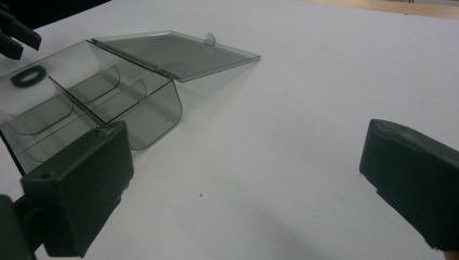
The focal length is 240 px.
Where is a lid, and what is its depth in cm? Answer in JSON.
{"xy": [182, 56], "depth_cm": 31.8}
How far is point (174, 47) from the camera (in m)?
0.342
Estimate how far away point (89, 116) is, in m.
0.236
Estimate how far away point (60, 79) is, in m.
0.287
